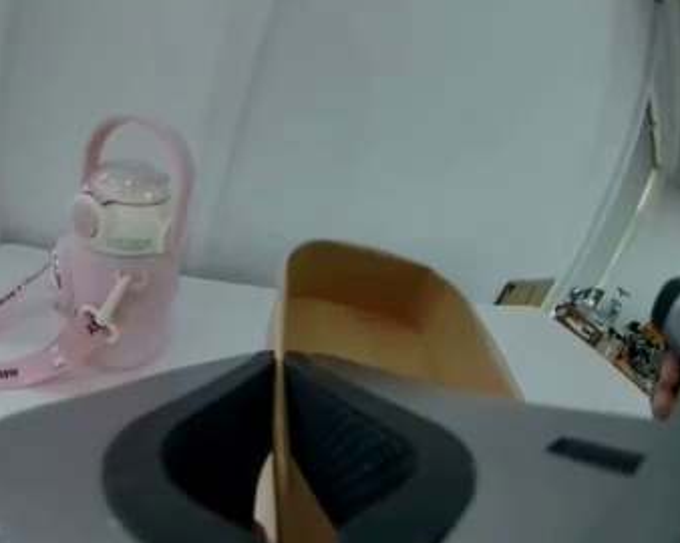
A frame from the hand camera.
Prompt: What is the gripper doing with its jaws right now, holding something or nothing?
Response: It is gripping the edge of a tan, open container.

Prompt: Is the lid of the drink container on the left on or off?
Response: The lid is on.

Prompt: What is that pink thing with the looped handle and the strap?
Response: It is a pink drink bottle with a carrying handle.

Prompt: am i right that the pink bottle at pixel column 125, row 234 is further from camera than the surface at column 473, row 13
Response: No.

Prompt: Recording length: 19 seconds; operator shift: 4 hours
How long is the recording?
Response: 19 seconds

Prompt: Taking the surface at column 176, row 280 as the closer one, how much farther is the surface at column 493, row 107? Roughly is fine.
Response: Roughly 32 centimetres.

